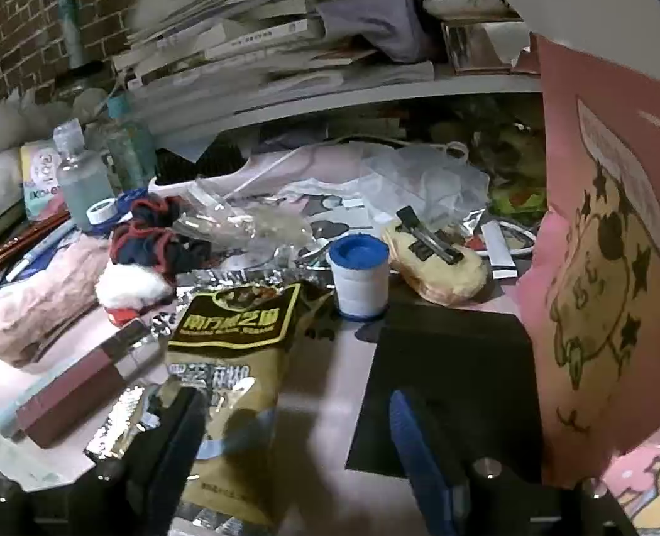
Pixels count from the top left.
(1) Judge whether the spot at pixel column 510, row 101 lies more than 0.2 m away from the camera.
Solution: Yep
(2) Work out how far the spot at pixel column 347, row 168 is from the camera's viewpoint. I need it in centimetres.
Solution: 31.3
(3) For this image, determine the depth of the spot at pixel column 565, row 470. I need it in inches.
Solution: 3.7
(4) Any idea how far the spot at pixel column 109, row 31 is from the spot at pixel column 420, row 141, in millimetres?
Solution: 706
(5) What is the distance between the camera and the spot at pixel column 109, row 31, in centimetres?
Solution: 60.1
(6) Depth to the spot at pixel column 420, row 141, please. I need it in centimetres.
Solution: 36.8
